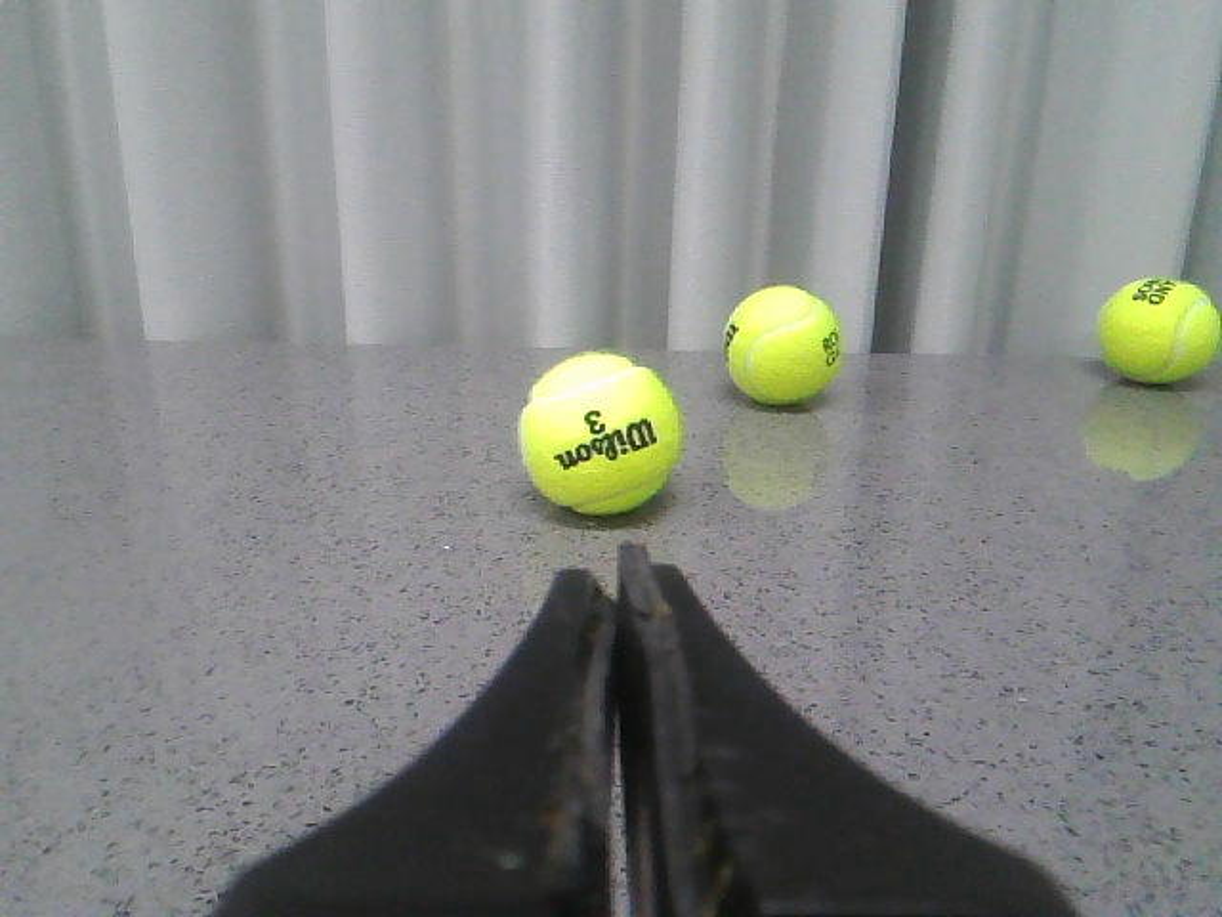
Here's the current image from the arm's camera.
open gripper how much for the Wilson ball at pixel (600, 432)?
7 cm.
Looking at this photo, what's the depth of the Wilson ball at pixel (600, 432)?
36 cm.
